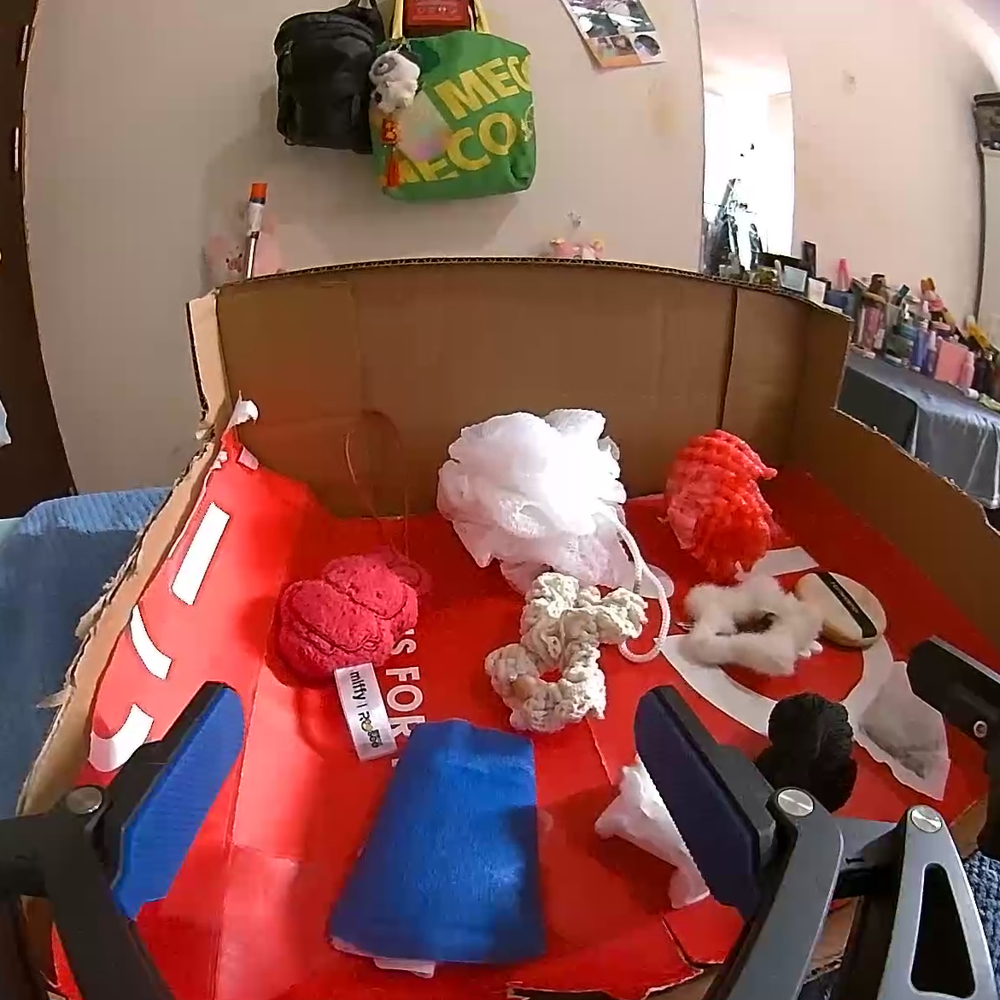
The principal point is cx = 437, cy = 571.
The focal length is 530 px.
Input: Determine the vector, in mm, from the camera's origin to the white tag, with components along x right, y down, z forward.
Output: -23, 53, 164
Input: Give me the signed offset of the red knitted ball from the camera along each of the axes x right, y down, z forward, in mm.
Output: -31, 26, 180
